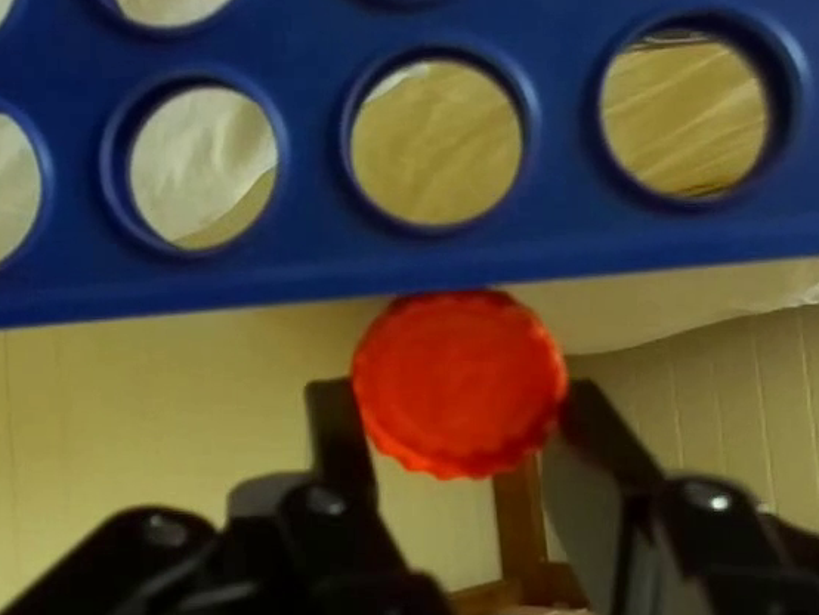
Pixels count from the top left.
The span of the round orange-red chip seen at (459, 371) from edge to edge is 1.2 inches.
